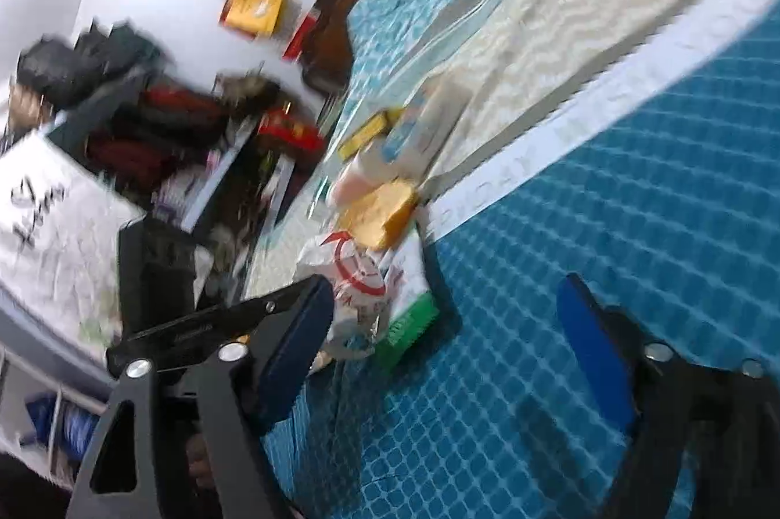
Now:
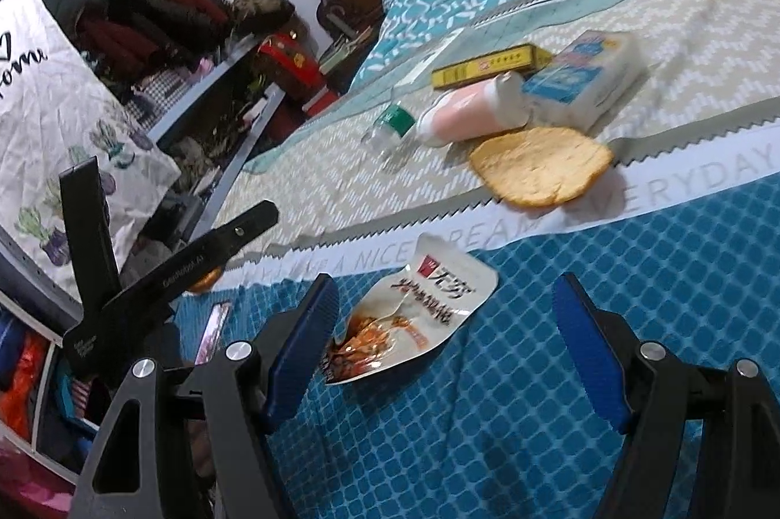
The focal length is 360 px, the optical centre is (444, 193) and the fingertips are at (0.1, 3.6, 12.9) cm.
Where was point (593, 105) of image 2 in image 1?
[418, 153]
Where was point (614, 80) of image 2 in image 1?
[433, 125]
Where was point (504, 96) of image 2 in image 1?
[367, 163]
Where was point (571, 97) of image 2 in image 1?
[396, 154]
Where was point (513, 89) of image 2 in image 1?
[374, 154]
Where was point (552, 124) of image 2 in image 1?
[394, 179]
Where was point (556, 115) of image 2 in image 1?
[395, 170]
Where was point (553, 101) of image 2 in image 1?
[389, 161]
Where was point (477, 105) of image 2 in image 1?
[350, 176]
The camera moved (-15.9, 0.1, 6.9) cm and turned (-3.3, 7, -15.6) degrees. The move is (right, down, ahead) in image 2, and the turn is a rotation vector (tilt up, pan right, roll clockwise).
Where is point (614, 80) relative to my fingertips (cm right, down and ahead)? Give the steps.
Same point in image 1: (433, 125)
Lens distortion: too large to triangulate
Estimated depth ~ 24.4 cm
Right of the camera ~ 13.1 cm
Down from the camera ~ -8.6 cm
From the fingertips = (right, down, depth) - fingertips = (13.1, -8.6, 24.4) - (0.1, 3.6, 12.9) = (13.0, -12.2, 11.5) cm
Between the fingers? no
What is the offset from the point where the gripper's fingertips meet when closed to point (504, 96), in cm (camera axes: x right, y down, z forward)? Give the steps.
Same point in image 1: (367, 163)
Lens distortion: small
With the camera's turn undone = (367, 163) rotated by (3.3, -7, 15.6) degrees = (334, 114)
Disparity in x = 334 - 504 = -170 px
Pixels from centre = 334 - 444 = -110 px
Depth = (focal length * move right - pixels from centre * move ahead) / disparity = (360 * (-15.9) - (-110) * 6.9) / (-170) = (-5724 - (-759)) / (-170) = -4965 / (-170) = 29.2 cm
Right of the camera ~ 5.1 cm
Down from the camera ~ -8.2 cm
From the fingertips = (right, down, depth) - fingertips = (5.1, -8.2, 29.2) - (0.1, 3.6, 12.9) = (5.0, -11.8, 16.3) cm
Between the fingers? no
